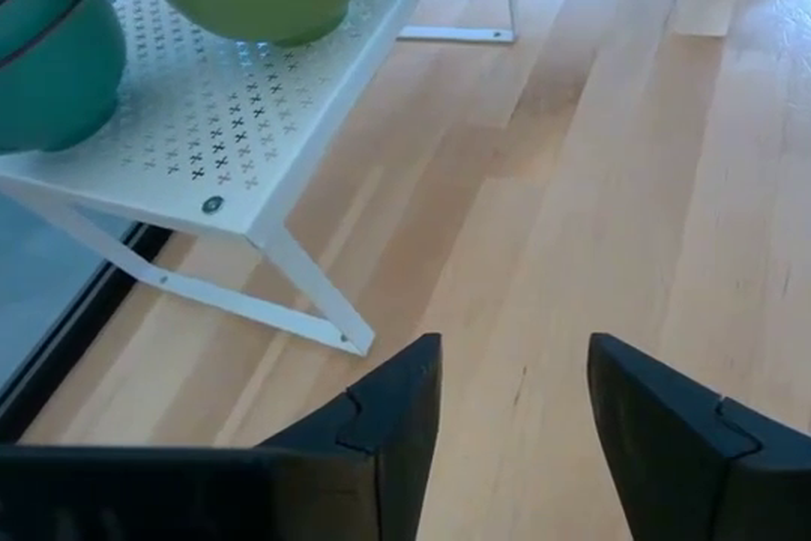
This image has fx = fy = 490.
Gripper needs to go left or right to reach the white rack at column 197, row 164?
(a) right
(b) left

b

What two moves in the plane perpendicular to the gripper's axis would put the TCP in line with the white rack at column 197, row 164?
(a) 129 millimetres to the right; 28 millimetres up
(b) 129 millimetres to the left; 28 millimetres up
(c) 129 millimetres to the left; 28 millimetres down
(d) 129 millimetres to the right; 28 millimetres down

b

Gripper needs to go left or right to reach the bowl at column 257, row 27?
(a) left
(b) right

a

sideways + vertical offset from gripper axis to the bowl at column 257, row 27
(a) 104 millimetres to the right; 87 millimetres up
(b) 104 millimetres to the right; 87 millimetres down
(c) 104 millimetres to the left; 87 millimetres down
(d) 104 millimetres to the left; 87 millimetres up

d

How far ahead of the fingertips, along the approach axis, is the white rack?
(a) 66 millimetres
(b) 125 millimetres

b

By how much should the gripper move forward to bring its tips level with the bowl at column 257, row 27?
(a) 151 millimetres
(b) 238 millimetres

a

